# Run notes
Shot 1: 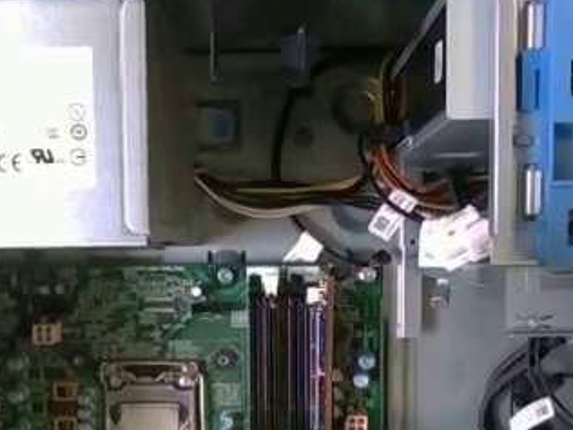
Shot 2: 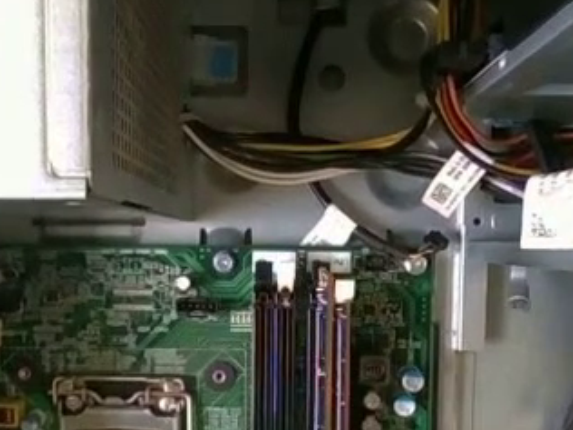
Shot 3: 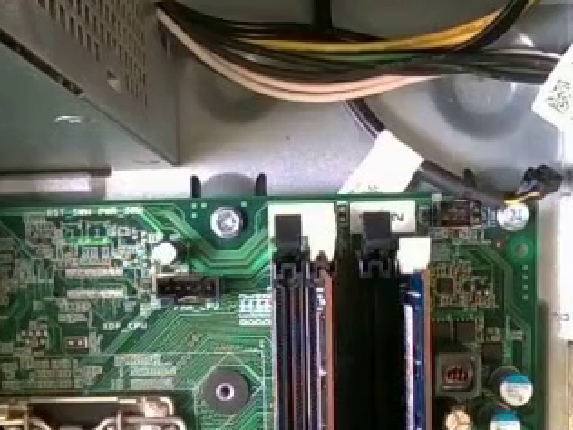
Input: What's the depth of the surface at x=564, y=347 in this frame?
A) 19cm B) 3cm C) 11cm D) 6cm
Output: A
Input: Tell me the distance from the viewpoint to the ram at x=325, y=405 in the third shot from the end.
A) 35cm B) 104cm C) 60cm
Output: A
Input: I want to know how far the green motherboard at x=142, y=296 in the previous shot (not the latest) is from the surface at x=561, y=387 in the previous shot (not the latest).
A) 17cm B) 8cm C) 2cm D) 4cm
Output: A
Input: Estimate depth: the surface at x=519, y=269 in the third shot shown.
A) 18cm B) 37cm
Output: A
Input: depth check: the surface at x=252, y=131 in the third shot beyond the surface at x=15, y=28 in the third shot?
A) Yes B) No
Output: A
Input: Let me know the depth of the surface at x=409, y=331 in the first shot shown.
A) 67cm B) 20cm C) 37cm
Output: C
